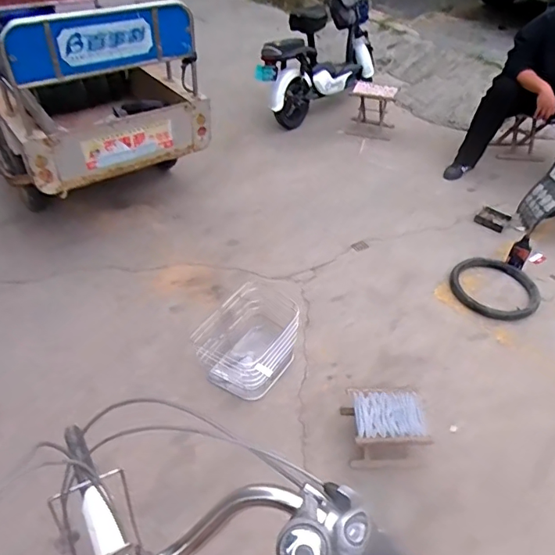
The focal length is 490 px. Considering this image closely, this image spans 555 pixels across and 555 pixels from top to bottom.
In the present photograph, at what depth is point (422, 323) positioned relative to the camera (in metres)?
2.00

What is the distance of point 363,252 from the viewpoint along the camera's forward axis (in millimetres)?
2332

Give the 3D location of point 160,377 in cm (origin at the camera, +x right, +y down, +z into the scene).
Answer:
(-41.8, 35.9, 173.7)

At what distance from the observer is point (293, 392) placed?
1763 millimetres

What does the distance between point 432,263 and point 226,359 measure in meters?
1.07

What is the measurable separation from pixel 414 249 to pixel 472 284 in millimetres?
324

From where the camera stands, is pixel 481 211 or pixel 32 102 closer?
pixel 32 102

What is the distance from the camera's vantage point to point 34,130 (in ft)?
6.42

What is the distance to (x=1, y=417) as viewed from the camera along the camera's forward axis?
5.118 ft

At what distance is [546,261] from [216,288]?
154.7cm

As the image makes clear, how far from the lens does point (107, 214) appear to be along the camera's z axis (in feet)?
8.28

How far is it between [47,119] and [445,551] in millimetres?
2095

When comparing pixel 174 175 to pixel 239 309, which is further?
pixel 174 175

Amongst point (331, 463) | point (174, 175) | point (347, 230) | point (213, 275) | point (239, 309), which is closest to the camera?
point (331, 463)

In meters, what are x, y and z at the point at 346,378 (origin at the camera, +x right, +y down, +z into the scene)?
(0.253, 0.370, 1.777)

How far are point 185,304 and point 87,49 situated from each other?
1.06m

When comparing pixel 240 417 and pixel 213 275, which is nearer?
pixel 240 417

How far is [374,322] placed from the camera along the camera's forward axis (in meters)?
1.98

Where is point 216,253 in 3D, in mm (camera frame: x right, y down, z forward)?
(-274, -108, 2198)

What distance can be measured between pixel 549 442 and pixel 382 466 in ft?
1.93

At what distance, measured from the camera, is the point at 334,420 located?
5.503 ft

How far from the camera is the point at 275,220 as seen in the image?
7.697 feet

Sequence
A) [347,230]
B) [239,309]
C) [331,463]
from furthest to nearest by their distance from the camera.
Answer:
[347,230], [239,309], [331,463]
